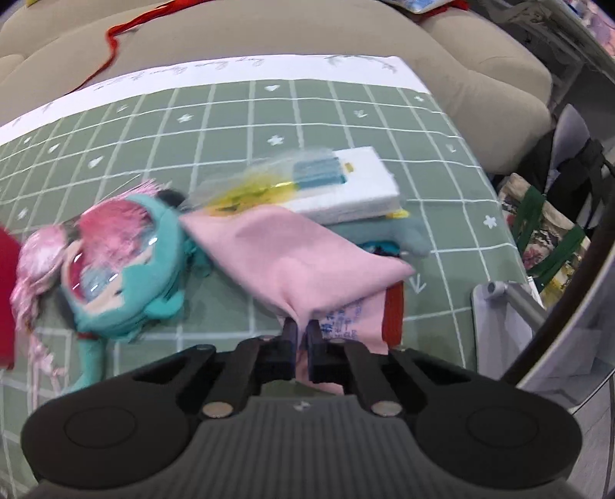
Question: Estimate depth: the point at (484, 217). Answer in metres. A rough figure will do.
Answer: ~0.22 m

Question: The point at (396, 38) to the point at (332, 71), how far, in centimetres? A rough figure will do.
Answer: ~27 cm

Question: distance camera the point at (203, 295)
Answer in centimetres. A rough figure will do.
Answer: ~17 cm

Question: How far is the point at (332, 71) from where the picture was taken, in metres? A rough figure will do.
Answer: ~0.31 m

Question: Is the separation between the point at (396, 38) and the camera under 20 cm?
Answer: No

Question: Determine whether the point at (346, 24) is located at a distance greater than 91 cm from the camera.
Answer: No

